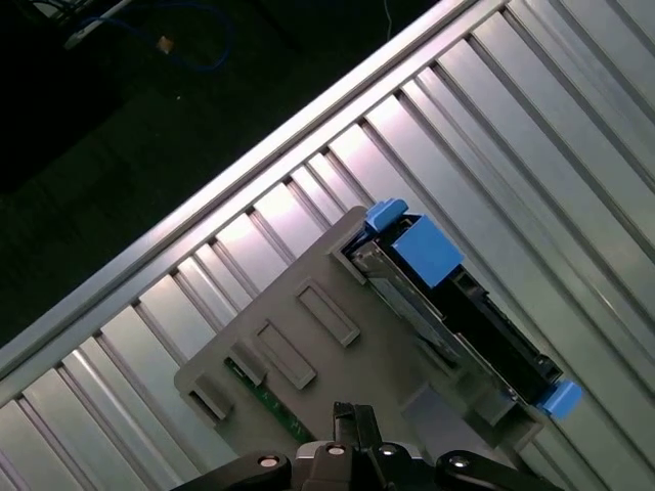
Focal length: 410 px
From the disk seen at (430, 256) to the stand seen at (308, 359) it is 175 millimeters.
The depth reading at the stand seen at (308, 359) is 317 millimeters.
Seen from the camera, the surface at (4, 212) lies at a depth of 1153 millimeters.
